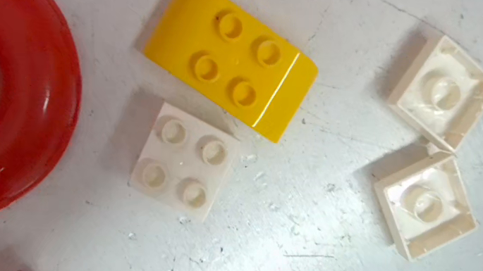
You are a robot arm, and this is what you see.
width of the white lego at [185, 165] (meters): 0.031
width (the yellow brick at [213, 44]) (meters): 0.031
the white lego at [185, 165] depth estimate (meters): 0.169
the yellow brick at [213, 44] end-to-end length (meters): 0.058
